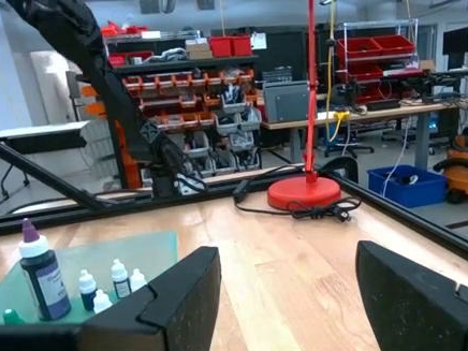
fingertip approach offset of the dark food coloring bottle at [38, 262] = 21.9 cm
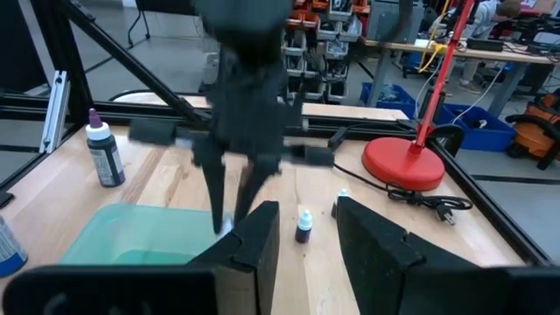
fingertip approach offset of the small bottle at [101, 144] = 26.8 cm
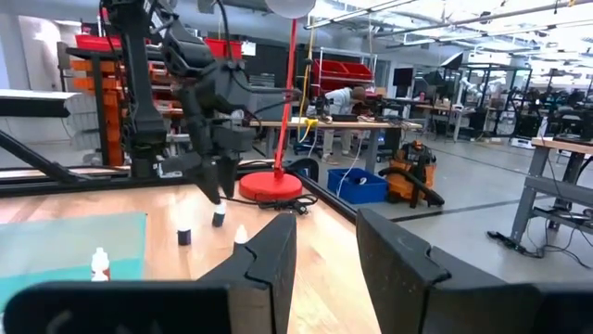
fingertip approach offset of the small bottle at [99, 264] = 18.5 cm
